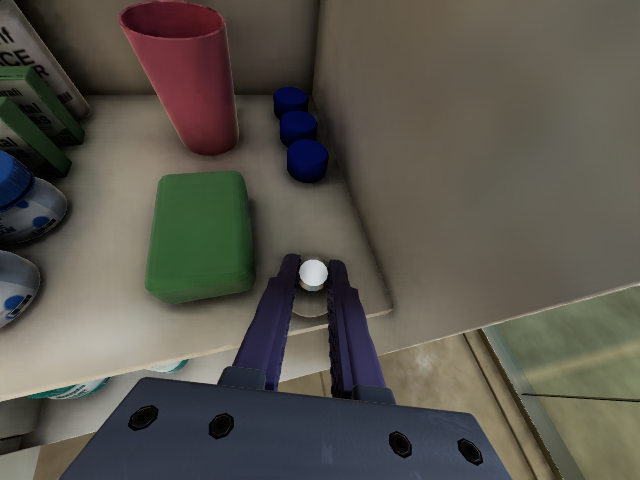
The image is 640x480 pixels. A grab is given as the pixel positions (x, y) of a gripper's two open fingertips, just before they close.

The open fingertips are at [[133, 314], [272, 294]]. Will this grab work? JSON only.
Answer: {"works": false, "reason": "off_balance"}

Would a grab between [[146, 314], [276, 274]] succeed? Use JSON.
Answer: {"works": false, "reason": "off_balance"}

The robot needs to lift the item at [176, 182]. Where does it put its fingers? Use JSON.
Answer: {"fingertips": [[147, 242], [267, 231]]}

